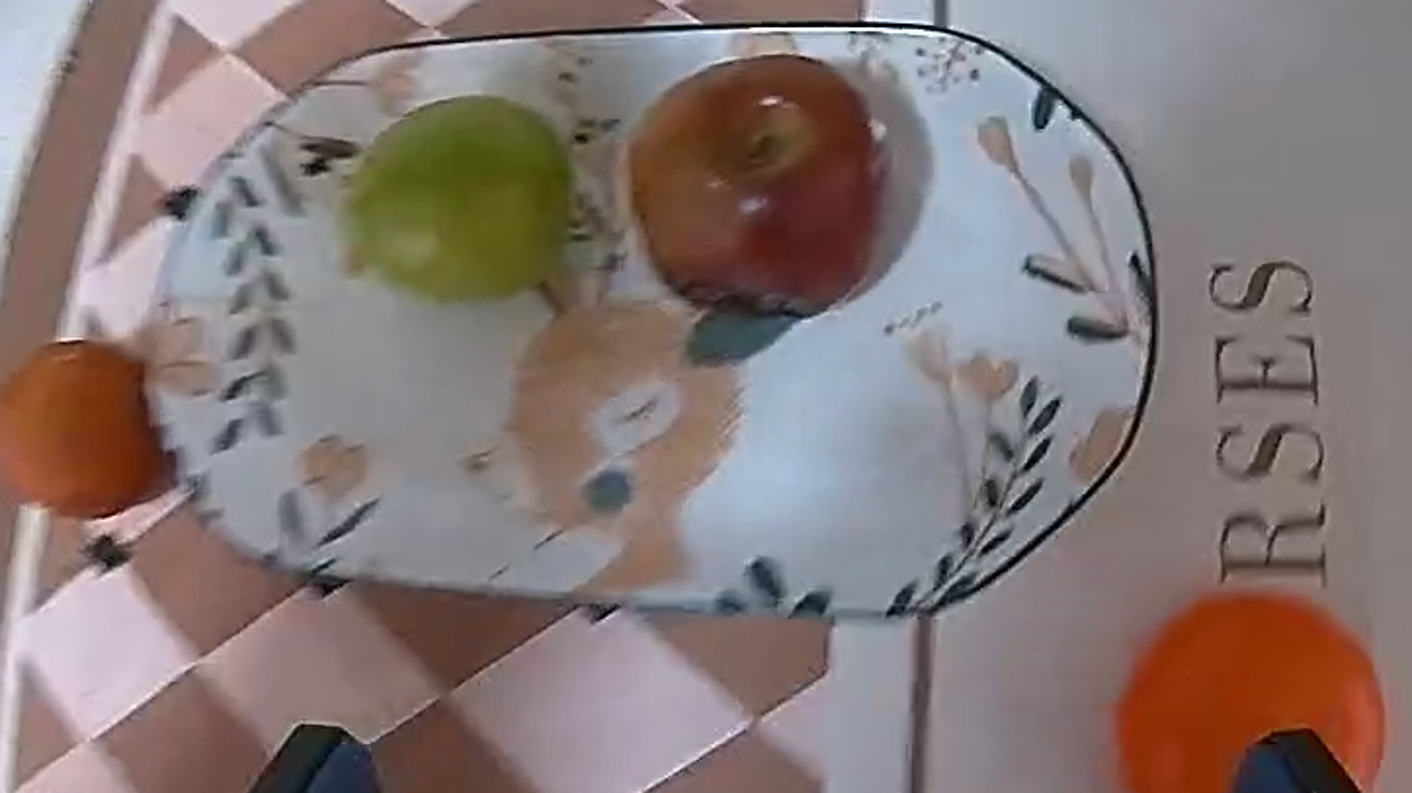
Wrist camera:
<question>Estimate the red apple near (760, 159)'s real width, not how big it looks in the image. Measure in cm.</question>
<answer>about 5.9 centimetres</answer>
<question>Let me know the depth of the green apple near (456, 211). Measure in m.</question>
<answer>about 0.284 metres</answer>
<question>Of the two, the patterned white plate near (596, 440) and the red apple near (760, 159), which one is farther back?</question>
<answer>the patterned white plate</answer>
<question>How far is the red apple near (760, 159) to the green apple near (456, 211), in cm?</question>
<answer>about 7.7 centimetres</answer>
